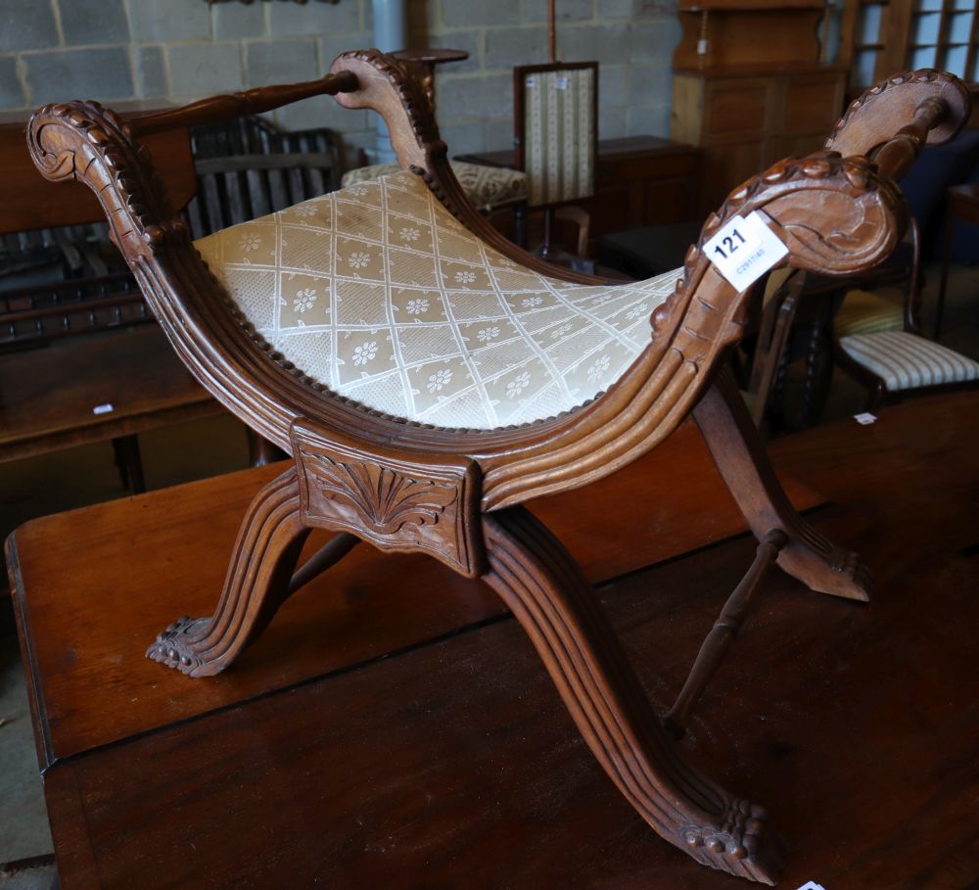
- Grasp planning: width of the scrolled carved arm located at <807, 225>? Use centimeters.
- 8.4 centimeters
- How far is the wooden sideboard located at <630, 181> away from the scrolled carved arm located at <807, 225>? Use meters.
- 3.709 meters
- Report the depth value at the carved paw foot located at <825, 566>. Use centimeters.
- 159.4 centimeters
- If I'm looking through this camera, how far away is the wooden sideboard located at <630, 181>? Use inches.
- 185.8 inches
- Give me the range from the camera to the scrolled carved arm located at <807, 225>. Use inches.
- 42.4 inches
